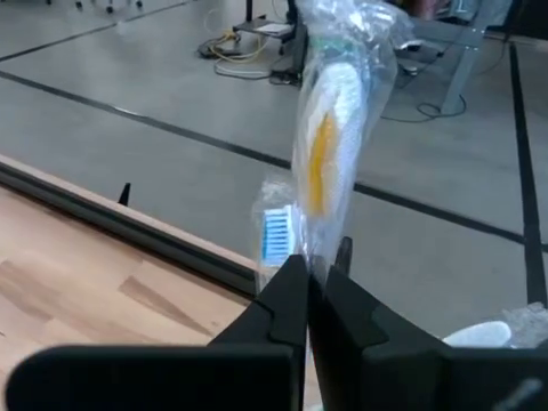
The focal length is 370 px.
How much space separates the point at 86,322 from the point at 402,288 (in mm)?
1313

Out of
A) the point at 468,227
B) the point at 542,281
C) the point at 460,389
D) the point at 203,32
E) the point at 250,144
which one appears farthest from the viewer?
the point at 203,32

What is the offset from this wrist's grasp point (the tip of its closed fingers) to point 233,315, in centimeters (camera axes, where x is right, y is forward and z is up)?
(-4.6, 22.0, -7.9)

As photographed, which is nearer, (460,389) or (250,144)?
(460,389)

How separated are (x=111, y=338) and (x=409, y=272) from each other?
1.379m

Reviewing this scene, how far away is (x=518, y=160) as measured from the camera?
2.215 metres

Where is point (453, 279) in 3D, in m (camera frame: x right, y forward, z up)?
(0.718, 1.482, -0.295)

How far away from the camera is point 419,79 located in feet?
10.208

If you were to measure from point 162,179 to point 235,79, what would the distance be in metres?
1.391

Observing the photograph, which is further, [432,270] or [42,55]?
[42,55]

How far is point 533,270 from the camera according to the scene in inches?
60.89

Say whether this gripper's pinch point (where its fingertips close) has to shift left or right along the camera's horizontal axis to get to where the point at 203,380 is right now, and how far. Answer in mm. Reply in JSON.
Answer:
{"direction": "left", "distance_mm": 16}

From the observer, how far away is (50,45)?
3.215m

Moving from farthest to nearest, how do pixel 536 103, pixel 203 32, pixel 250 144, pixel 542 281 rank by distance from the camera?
pixel 203 32
pixel 536 103
pixel 250 144
pixel 542 281

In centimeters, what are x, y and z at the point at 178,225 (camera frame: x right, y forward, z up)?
(-41.6, 161.2, -8.7)

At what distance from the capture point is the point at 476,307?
1381mm

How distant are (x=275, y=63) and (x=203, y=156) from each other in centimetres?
152.2

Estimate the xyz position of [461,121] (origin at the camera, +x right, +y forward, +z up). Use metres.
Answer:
(1.300, 2.572, 0.581)

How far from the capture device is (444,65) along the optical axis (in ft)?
10.082

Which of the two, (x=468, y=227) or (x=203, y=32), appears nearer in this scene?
(x=468, y=227)

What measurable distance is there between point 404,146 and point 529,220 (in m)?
0.779

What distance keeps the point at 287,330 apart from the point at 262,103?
104.43 inches

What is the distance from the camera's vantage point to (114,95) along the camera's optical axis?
2.555 metres

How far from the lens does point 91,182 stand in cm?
180.1

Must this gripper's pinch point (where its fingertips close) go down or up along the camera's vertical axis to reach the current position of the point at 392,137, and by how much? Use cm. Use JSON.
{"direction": "up", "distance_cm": 44.7}

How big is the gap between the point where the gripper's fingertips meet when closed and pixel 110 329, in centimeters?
26.4

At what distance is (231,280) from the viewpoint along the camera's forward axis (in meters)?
0.346
